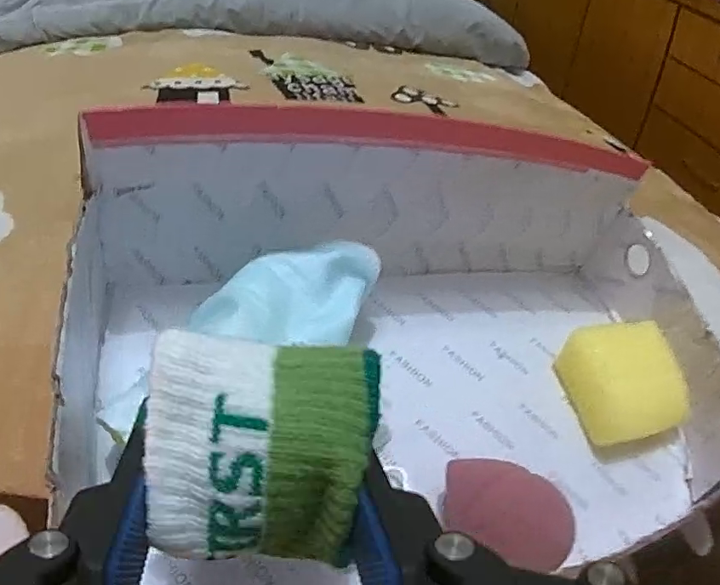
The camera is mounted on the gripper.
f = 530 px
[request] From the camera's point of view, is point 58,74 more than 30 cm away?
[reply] Yes.
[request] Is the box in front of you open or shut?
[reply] The box is open, so I can see inside it.
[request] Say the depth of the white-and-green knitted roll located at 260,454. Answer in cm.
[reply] Roughly 9.6 cm.
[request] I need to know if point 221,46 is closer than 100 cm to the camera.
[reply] Yes.
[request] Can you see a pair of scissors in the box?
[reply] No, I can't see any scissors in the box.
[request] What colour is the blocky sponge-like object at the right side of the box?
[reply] The sponge-like object is yellow.
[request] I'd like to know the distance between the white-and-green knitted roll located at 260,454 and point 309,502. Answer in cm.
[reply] About 1.5 cm, straight-line.
